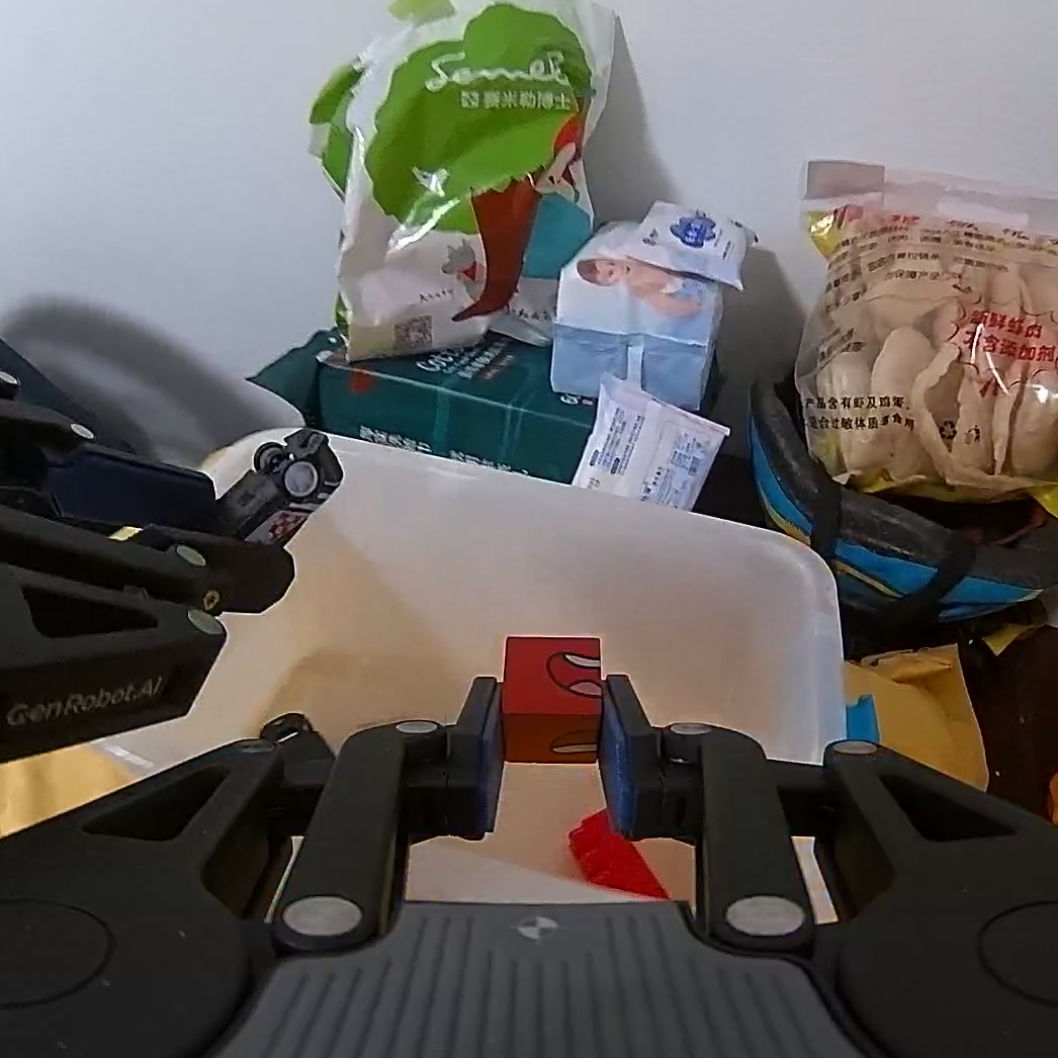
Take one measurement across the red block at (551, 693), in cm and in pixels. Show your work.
Physical span ≈ 2.4 cm
Edges: (550, 764), (552, 637)
Apparent span = √((552 − 550)² + (764 − 637)²) = 127 px
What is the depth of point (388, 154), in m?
0.440
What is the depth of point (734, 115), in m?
0.496
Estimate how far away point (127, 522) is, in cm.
16.8
